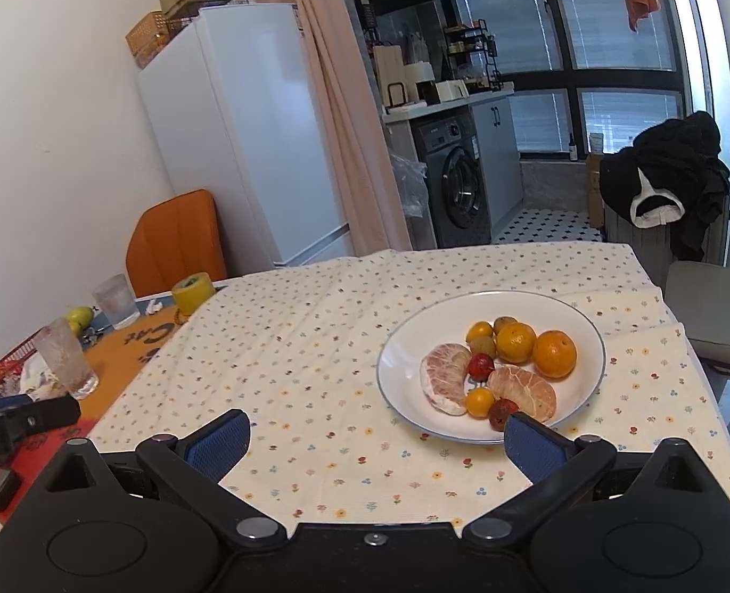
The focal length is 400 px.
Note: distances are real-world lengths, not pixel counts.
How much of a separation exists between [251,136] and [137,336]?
2.197 feet

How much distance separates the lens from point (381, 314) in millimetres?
499

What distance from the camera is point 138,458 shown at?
2.93 inches

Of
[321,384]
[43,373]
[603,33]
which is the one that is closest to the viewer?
[321,384]

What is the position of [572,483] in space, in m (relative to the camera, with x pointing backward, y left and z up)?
(-0.064, -0.041, -0.036)

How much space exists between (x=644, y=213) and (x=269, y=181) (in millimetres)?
1118

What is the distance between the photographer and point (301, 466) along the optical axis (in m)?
0.314

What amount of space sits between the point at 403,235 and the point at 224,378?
1154 mm

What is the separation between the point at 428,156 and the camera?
67.00 inches

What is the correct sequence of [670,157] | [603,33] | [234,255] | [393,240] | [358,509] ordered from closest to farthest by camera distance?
1. [358,509]
2. [670,157]
3. [234,255]
4. [393,240]
5. [603,33]

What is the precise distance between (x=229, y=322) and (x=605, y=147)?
2.640m

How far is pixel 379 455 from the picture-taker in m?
0.308

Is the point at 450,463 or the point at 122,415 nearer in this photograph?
the point at 450,463

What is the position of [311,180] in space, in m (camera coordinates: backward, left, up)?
(-1.250, 0.175, 0.377)

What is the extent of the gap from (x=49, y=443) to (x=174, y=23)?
1299 millimetres

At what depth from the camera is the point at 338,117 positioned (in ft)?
4.164

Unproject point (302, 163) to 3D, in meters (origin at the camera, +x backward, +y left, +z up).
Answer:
(-1.213, 0.201, 0.427)

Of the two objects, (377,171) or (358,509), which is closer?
(358,509)

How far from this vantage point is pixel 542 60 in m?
2.166

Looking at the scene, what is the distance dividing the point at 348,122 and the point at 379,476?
1223 millimetres

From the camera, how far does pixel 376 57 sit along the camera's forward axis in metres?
1.514

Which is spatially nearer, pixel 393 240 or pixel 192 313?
pixel 192 313

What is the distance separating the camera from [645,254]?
1.007 m
